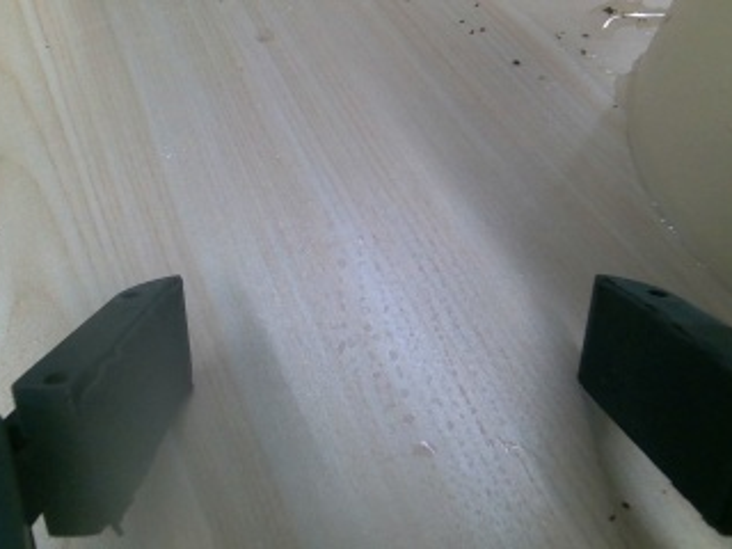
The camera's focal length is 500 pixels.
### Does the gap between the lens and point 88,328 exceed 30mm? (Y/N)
Y

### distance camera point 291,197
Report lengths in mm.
125mm

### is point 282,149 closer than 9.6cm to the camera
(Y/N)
N

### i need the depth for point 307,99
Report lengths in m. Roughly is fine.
0.14m

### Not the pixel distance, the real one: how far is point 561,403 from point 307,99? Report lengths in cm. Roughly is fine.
10cm

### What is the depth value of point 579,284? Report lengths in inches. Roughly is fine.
5in

